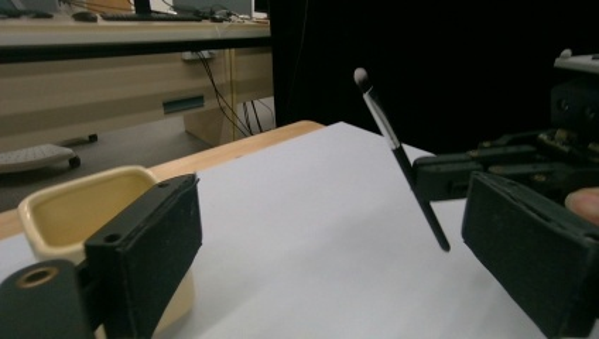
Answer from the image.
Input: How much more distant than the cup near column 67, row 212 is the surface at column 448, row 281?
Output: 8.0 cm
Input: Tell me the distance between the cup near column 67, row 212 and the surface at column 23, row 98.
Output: 124.2 cm
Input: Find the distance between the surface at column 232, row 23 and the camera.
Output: 157.9 cm
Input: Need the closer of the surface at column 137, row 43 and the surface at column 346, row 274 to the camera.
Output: the surface at column 346, row 274
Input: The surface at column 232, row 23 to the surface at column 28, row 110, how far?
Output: 96.1 cm
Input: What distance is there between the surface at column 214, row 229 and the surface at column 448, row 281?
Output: 25.6 cm
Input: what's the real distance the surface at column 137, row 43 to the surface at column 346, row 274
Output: 103.8 cm
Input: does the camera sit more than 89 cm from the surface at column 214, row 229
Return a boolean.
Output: false
